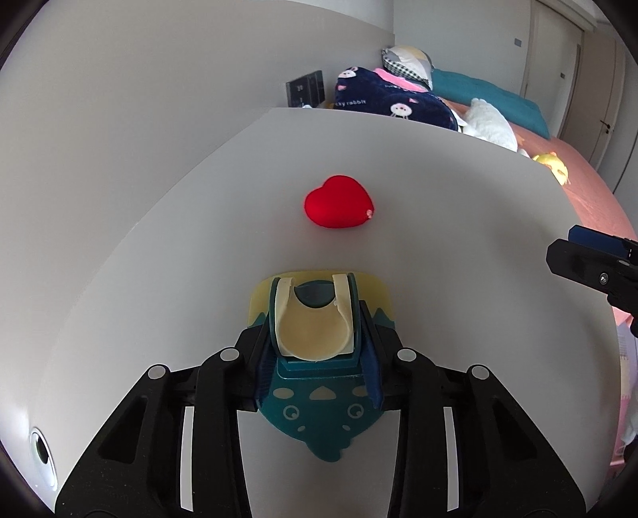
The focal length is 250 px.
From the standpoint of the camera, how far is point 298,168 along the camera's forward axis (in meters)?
0.23

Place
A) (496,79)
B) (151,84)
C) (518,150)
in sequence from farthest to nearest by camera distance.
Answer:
(496,79) > (518,150) > (151,84)

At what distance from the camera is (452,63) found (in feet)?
5.79

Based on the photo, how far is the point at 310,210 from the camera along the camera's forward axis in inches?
6.58

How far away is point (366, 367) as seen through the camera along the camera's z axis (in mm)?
85

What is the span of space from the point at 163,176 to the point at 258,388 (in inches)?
9.47

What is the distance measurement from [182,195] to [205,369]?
0.20 metres

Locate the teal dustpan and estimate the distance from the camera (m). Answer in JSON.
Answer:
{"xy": [319, 418], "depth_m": 0.096}

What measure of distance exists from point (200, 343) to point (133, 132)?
0.650 feet

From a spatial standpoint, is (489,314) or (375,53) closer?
(489,314)

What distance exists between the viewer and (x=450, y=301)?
0.13 meters

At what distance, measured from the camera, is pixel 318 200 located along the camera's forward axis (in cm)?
16.5

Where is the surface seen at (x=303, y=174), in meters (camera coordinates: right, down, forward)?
(-0.016, -0.074, 0.223)

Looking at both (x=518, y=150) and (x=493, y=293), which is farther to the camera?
(x=518, y=150)

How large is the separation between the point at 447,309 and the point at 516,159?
0.30 meters

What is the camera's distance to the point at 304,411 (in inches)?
3.89

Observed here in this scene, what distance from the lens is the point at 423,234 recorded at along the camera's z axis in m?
0.17

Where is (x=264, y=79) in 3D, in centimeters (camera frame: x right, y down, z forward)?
(-8.9, -27.9, 31.6)
